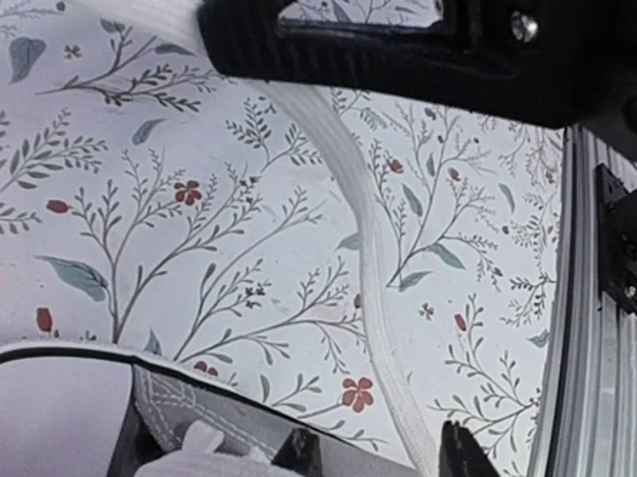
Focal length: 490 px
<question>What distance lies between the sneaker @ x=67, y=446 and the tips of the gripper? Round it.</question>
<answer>About 9 cm from the sneaker @ x=67, y=446.</answer>
